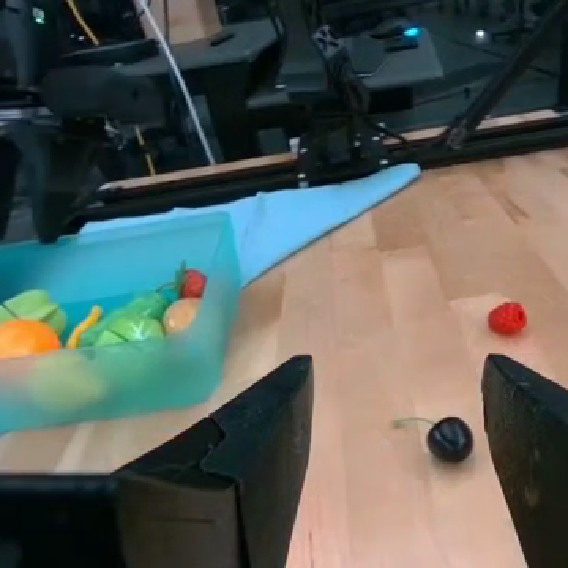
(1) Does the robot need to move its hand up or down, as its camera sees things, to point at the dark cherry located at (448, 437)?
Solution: down
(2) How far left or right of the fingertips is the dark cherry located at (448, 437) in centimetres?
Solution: right: 4.0
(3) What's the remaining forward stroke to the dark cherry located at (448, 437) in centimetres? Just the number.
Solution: 13.7
